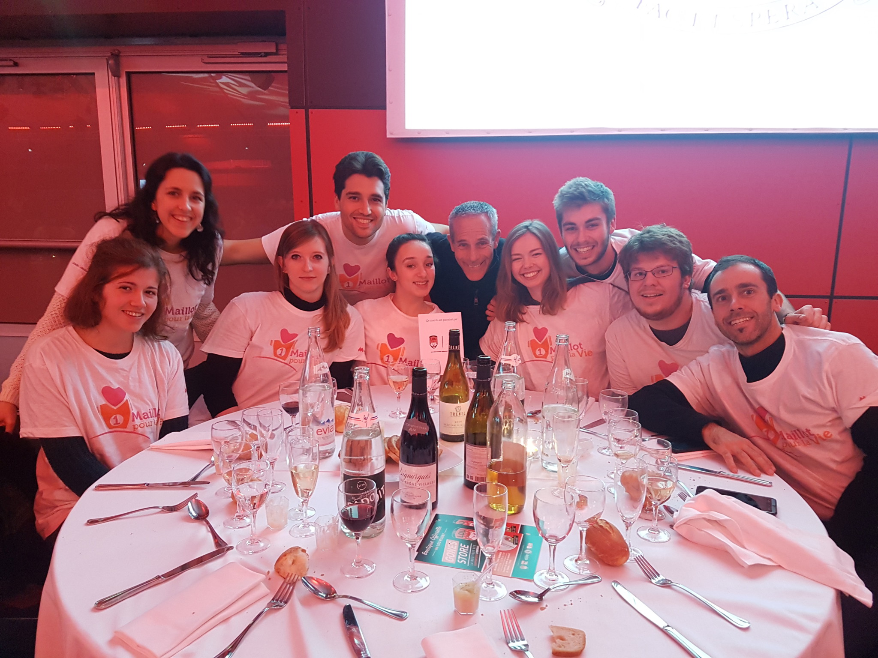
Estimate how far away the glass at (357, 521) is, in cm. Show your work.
Edges: (357, 477), (357, 578)
Physical size ~ 17.5 cm
Apparent size = 578 - 477 = 101 px
Focal length ~ 660 px
Distance from the camera = focal length * physical size / apparent size = 660 * 17.5 / 101 = 114.4 cm
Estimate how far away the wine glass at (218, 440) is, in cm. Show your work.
Edges: (227, 419), (227, 495)
Physical size ~ 16.8 cm
Apparent size = 495 - 419 = 76 px
Distance from the camera = focal length * physical size / apparent size = 660 * 16.8 / 76 = 145.9 cm
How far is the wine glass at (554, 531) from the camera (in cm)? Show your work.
Edges: (553, 487), (553, 585)
Physical size ~ 16.7 cm
Apparent size = 585 - 487 = 98 px
Distance from the camera = focal length * physical size / apparent size = 660 * 16.7 / 98 = 112.5 cm
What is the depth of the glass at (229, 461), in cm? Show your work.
Edges: (232, 441), (237, 528)
Physical size ~ 17.5 cm
Apparent size = sqrt((237 - 232)**2 + (528 - 441)**2) = 87 px
Distance from the camera = focal length * physical size / apparent size = 660 * 17.5 / 87 = 132.8 cm
